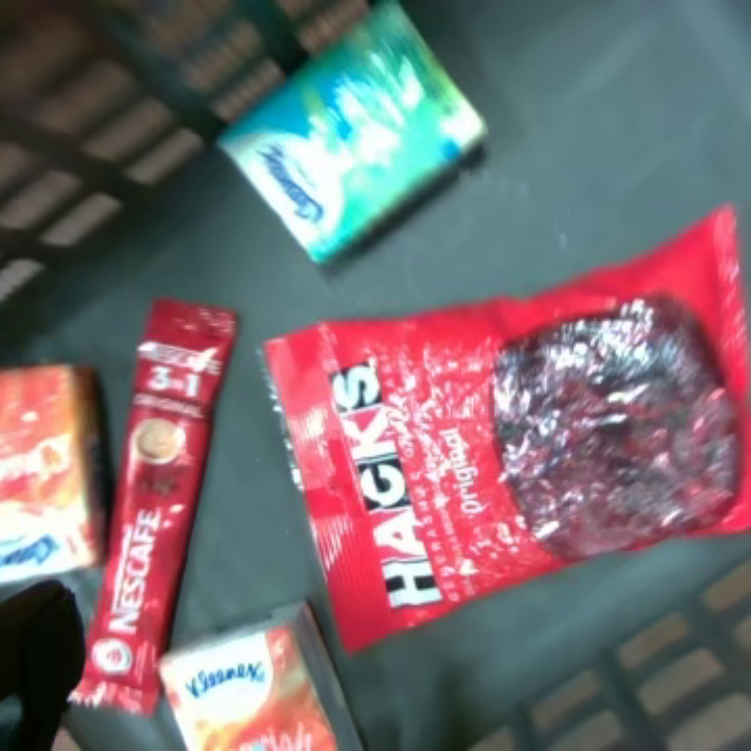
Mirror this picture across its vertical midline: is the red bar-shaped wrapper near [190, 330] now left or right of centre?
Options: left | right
right
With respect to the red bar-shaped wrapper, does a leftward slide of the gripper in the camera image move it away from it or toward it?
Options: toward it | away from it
toward it
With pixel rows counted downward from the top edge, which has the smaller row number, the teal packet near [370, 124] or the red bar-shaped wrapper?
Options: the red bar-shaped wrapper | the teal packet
the teal packet
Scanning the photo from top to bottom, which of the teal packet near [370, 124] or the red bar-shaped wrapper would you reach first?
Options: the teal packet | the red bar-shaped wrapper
the teal packet
